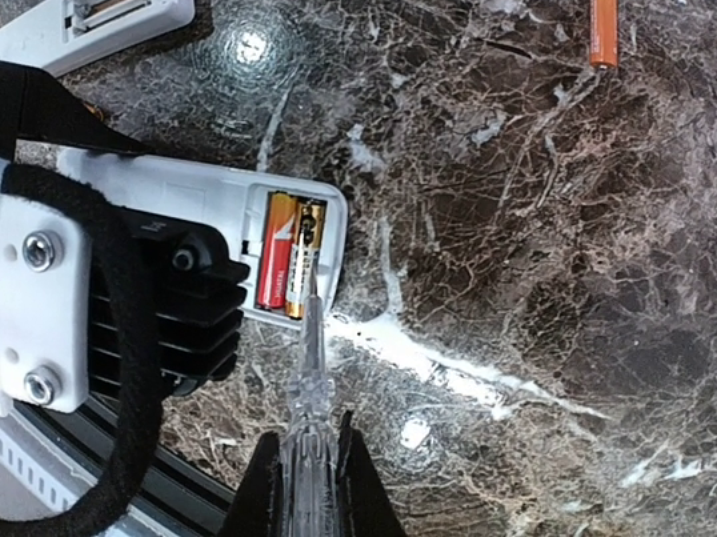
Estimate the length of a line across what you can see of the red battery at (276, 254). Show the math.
Real size ≈ 4.3 cm
Endpoints: (269, 309), (284, 194)
Apparent size = sqrt((284 - 269)^2 + (309 - 194)^2) = 116 px
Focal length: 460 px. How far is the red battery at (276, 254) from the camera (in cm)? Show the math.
Depth = focal length * real size / apparent size = 460 * 4.3 / 116 = 17.1 cm
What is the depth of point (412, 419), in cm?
16.9
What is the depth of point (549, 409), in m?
0.153
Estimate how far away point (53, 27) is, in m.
0.179
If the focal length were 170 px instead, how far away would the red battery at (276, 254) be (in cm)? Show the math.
Depth = focal length * real size / apparent size = 170 * 4.3 / 116 = 6.3 cm
